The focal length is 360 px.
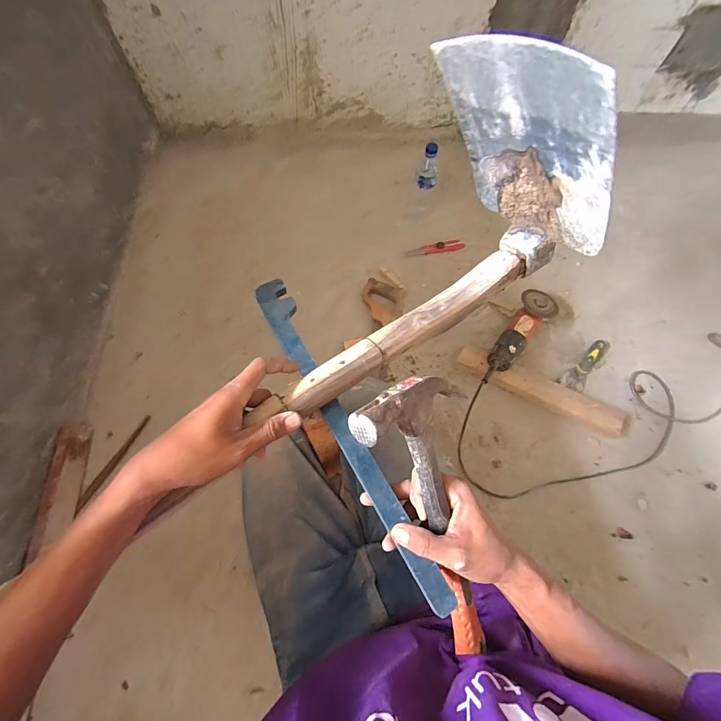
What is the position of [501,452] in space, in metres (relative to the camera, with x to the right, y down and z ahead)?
(0.333, 0.218, 0.846)

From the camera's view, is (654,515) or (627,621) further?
(654,515)

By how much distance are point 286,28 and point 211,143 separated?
0.409 m

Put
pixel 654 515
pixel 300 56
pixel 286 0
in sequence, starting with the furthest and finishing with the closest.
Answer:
pixel 300 56 → pixel 286 0 → pixel 654 515

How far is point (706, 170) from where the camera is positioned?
1.081 m

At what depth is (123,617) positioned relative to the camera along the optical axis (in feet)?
2.285

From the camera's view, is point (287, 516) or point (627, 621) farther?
point (627, 621)

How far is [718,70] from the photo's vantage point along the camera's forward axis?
1.071m

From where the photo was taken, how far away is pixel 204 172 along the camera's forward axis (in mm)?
1132

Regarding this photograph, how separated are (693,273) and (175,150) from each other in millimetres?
1666

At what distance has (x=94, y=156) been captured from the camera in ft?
2.912

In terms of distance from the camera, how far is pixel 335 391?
37.2 cm

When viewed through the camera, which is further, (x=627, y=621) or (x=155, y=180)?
(x=155, y=180)

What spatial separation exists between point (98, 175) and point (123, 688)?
3.653 ft

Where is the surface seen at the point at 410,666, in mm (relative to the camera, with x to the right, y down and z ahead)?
(48, 297, 349)

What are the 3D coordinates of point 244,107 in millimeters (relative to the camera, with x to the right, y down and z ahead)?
(-368, -799, 1135)

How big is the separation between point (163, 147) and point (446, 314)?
1209 millimetres

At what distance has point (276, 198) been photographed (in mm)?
1135

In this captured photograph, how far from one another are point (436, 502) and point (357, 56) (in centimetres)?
122.0

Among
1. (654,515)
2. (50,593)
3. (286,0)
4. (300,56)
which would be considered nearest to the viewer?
(50,593)

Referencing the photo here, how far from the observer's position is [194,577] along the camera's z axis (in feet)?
2.389

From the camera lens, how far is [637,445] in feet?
2.852

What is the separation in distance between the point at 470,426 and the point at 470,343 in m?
0.224
